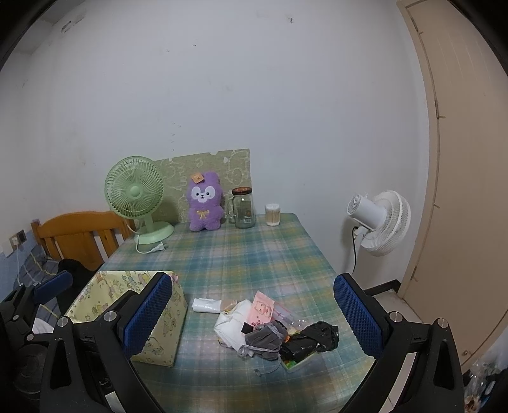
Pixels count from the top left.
To describe the purple plush compared to the pink packet at (260, 314) in real life, which word is accurate, smaller or bigger? Answer: Bigger
If this photo were flipped horizontally, which side would the yellow cartoon-print box at (106, 286) be on, left or right? Answer: Right
Cutting the print down the middle and keeping only the right piece, would you still have most of the yellow cartoon-print box at (106, 286)? Answer: No
Which of the purple plush or the pink packet at (260, 314) would throw a shadow covering more area if both stood equally far from a single light? Answer: The purple plush
To make 'the purple plush is ___ the camera than the pink packet at (260, 314)' false, which would you put in the blank, closer to or farther from? Answer: Closer to
